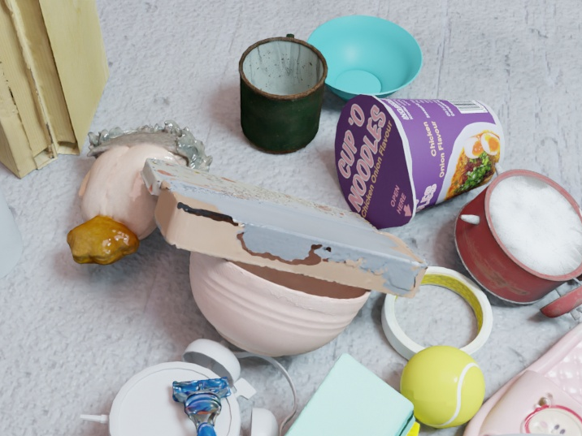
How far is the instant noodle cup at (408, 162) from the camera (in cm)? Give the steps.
Edge pixels: (333, 150), (503, 150)
Real span ≈ 15.7 cm
Span in pixels = 503 - 333 = 170 px
Focal length ≈ 750 px
Depth = focal length × real span / span in pixels = 750 × 15.7 / 170 = 69.3 cm
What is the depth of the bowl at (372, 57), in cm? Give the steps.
Edge pixels: (309, 43), (418, 43)
Real span ≈ 11.6 cm
Span in pixels = 418 - 309 = 109 px
Depth = focal length × real span / span in pixels = 750 × 11.6 / 109 = 79.8 cm
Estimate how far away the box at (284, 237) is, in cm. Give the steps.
Edge pixels: (148, 192), (426, 268)
Real span ≈ 23.5 cm
Span in pixels = √((426 - 148)² + (268 - 192)²) = 288 px
Depth = focal length × real span / span in pixels = 750 × 23.5 / 288 = 61.2 cm
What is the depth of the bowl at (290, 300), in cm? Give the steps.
Edge pixels: (189, 262), (367, 301)
Real span ≈ 14.7 cm
Span in pixels = √((367 - 189)² + (301 - 262)²) = 182 px
Depth = focal length × real span / span in pixels = 750 × 14.7 / 182 = 60.6 cm
